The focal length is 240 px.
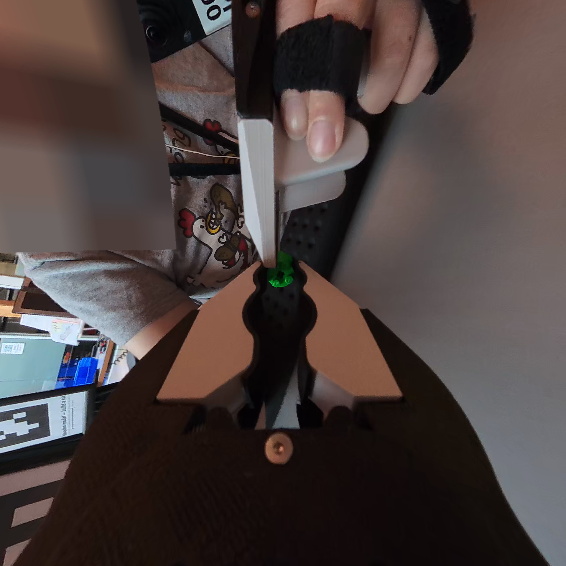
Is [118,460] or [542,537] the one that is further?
[542,537]

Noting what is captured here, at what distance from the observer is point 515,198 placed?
0.166 metres

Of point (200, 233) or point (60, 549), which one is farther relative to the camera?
point (200, 233)

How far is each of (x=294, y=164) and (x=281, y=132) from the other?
0.051 ft

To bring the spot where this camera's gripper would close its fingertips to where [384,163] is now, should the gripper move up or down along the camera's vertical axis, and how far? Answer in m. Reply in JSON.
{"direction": "up", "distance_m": 0.113}

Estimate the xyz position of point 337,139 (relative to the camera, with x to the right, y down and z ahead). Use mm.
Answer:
(24, -63, 104)

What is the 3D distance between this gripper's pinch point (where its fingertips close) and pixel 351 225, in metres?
0.147

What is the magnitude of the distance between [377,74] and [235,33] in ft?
0.233

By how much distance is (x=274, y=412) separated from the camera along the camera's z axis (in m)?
0.294

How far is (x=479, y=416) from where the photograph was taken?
0.516 ft

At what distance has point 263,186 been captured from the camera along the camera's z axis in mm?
108

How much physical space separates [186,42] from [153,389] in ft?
0.674

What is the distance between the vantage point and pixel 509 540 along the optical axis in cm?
4.1

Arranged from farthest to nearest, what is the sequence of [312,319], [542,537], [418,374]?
[542,537]
[312,319]
[418,374]

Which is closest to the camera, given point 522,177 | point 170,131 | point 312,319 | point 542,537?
point 312,319

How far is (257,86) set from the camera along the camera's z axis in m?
0.097

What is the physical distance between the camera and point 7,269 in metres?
3.407

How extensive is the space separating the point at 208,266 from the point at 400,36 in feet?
0.989

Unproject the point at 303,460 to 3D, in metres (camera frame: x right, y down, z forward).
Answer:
(0.004, 0.036, 0.048)

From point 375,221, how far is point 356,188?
0.143ft

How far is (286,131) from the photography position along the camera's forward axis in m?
0.110

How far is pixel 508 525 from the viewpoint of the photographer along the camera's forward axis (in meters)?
0.043

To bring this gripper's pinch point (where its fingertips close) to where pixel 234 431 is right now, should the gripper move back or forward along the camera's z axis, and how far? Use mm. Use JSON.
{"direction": "back", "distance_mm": 100}

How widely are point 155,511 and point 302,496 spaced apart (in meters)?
0.026

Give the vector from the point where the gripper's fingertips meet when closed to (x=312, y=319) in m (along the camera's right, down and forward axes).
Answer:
(0.013, 0.027, -0.063)

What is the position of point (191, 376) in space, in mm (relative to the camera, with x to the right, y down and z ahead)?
(-27, 27, 69)

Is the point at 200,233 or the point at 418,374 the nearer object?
the point at 418,374
